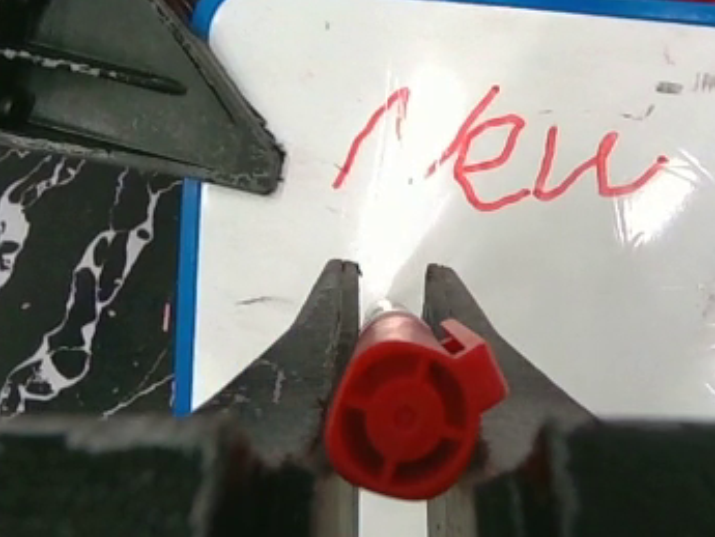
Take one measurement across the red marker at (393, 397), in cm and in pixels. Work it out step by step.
Physical span ≈ 1.4 cm
Opposite edges: (344, 376), (477, 433)
Span in pixels = √((477 − 344)² + (433 − 376)²) = 145 px
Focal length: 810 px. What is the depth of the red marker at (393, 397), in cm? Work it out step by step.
Distance from the camera = focal length × physical span ÷ span in pixels = 810 × 1.4 ÷ 145 = 7.8 cm
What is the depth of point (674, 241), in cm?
21.7
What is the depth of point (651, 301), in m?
0.22
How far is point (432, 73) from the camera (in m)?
0.22
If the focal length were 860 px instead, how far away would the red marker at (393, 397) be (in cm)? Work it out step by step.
Distance from the camera = focal length × physical span ÷ span in pixels = 860 × 1.4 ÷ 145 = 8.3 cm
